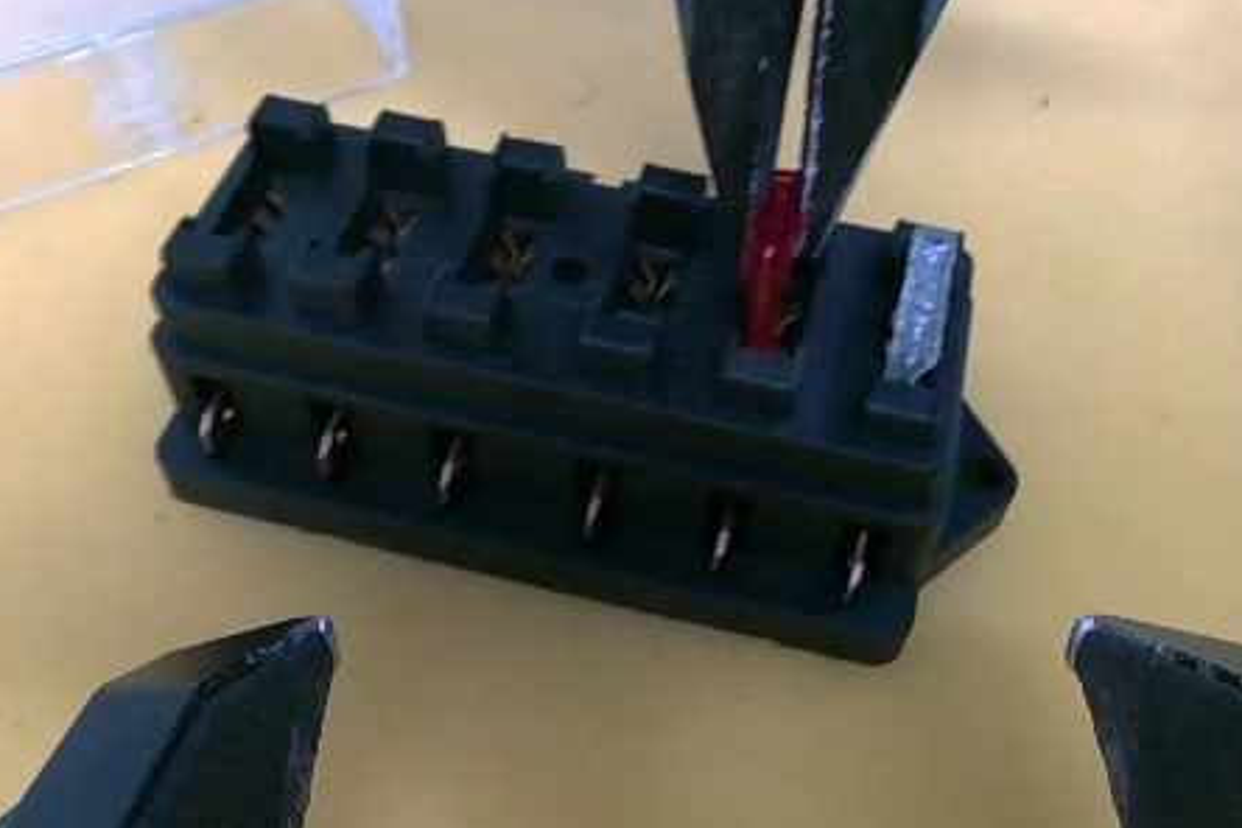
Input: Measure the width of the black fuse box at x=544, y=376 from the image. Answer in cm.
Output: Around 4.8 cm, I'd say.
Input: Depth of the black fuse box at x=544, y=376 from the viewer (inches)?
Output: About 4.6 in from the camera.
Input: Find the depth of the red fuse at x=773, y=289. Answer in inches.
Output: About 4.6 in.
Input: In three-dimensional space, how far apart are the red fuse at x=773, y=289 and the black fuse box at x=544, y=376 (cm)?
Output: Straight line: 2.6 cm.
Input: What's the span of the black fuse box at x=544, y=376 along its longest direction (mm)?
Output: 101 mm.
